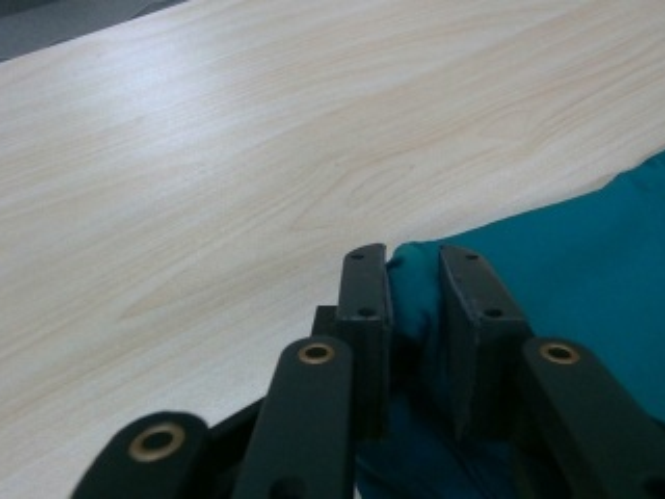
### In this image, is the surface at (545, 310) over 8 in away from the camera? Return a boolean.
False

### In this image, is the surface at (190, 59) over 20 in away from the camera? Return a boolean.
False

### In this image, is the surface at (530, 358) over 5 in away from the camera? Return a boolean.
False

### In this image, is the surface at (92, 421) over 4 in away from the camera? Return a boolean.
True

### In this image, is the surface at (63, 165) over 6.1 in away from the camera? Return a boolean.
True

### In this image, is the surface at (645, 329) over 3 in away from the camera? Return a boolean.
True

